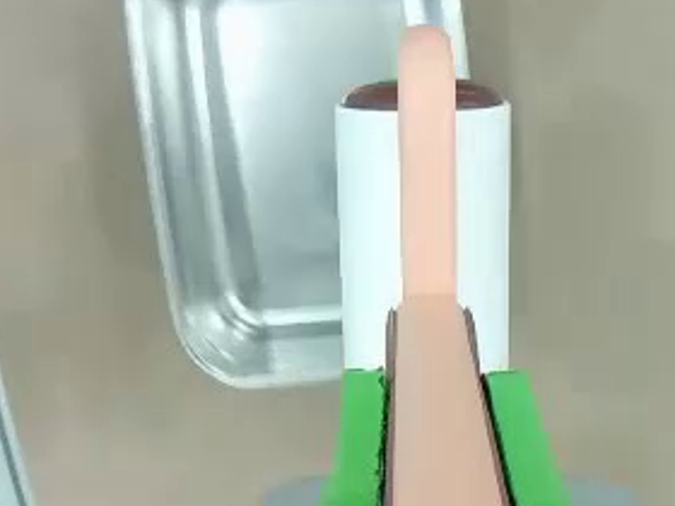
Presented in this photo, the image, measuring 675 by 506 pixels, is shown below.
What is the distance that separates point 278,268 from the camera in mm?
399

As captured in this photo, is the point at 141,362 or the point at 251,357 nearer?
the point at 251,357

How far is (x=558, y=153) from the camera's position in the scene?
1.249 feet

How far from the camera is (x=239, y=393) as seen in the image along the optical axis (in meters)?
0.415

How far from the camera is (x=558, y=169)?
382 mm

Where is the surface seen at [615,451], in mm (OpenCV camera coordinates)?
(135, 99, 407)

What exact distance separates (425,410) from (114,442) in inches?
12.95

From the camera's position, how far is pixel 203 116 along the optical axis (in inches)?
15.16

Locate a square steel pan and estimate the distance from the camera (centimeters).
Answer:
[276, 131], 38.8 centimeters

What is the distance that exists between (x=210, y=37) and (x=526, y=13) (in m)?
0.141

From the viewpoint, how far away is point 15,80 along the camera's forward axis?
0.393 meters

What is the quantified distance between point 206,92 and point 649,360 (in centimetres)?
24.1

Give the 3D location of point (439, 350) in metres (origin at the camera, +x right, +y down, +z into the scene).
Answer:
(0.017, 0.017, 0.146)

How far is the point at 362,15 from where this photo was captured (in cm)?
37.5

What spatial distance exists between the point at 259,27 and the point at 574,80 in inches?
5.63

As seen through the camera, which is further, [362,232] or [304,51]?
[304,51]

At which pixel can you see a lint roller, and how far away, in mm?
[430, 213], 165 mm

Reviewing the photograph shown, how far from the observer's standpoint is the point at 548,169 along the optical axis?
0.383 metres

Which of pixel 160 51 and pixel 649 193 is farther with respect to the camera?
pixel 649 193
